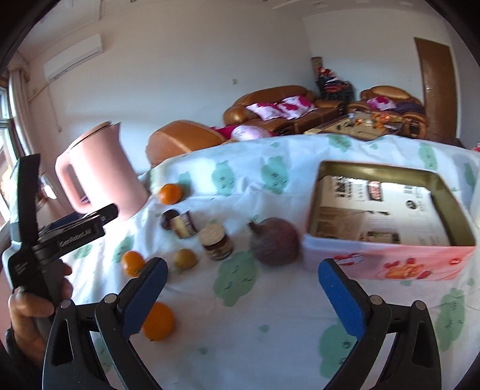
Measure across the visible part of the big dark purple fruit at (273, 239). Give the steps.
Actual span ≈ 4.9 cm
Edge pixels: (272, 217), (276, 267)
Span in pixels = √((276 − 272)² + (267 − 217)²) = 50 px
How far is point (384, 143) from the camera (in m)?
0.22
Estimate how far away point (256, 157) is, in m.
0.30
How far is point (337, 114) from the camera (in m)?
2.63
